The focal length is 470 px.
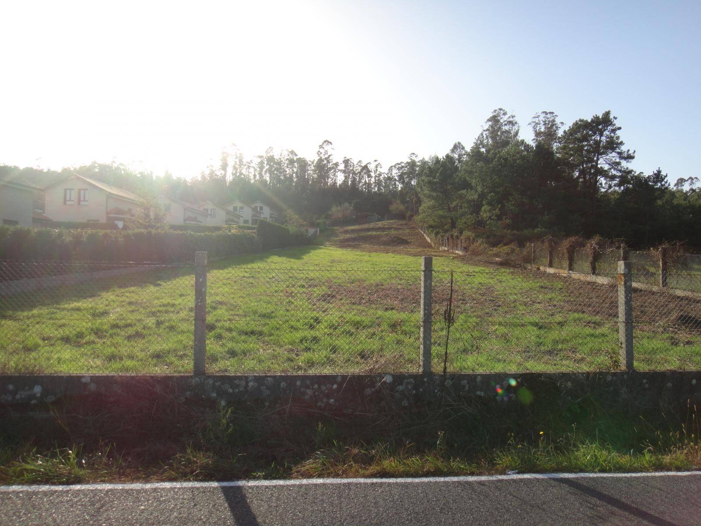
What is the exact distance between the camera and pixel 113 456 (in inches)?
147

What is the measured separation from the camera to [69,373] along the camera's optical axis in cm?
432

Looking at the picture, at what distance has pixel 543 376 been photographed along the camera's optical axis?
4.66m

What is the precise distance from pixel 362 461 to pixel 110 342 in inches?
179

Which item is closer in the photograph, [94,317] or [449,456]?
[449,456]

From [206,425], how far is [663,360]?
5.82 m

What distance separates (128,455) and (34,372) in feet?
4.50

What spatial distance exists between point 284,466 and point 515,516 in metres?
1.71

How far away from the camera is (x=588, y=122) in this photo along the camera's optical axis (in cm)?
3912

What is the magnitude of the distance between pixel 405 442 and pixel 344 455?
1.88 ft

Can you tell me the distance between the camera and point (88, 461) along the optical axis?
3.62m

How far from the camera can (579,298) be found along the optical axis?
39.1ft

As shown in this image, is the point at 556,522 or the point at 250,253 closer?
the point at 556,522

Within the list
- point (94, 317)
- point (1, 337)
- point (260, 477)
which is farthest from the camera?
point (94, 317)

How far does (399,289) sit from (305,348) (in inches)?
268

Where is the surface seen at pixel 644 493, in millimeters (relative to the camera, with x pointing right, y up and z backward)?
(2083, -1636, -3321)

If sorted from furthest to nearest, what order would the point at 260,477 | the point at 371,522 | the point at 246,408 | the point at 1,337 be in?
the point at 1,337 → the point at 246,408 → the point at 260,477 → the point at 371,522

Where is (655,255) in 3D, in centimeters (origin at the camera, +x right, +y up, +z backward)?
(934, 23, -1431)

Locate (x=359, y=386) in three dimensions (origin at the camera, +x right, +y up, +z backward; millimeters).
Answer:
(82, -1184, -4473)

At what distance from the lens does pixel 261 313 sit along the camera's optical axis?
8.83m

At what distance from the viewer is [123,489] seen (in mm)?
3290

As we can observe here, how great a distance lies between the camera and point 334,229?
7175cm

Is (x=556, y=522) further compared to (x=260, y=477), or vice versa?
(x=260, y=477)
